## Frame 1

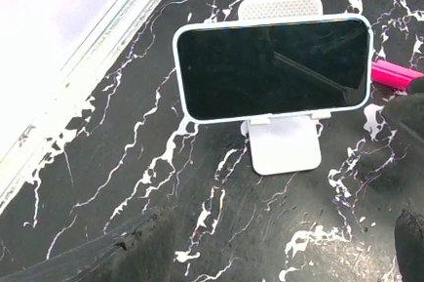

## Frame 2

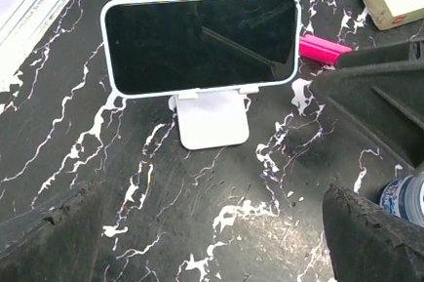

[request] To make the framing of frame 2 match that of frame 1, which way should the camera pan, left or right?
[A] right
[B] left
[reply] [B] left
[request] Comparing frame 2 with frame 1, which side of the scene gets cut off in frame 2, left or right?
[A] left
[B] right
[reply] [A] left
